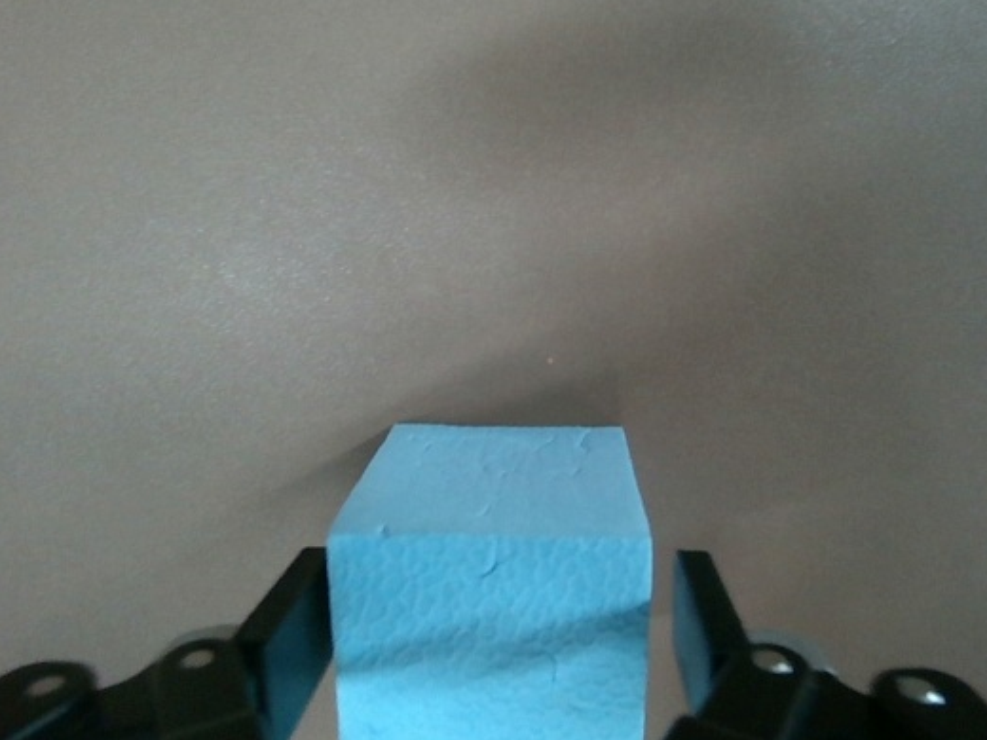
Operator: what in-plane offset gets the end effector aligned with the light blue block near [492, 545] in the wrist cam view
Reply in plain English.
Robot: Translate 0 mm to the left and 26 mm up.
Operator: What's the z-distance of the light blue block near [492, 545] from the camera? Reply in plain English.
Robot: Roughly 132 mm from the viewpoint.
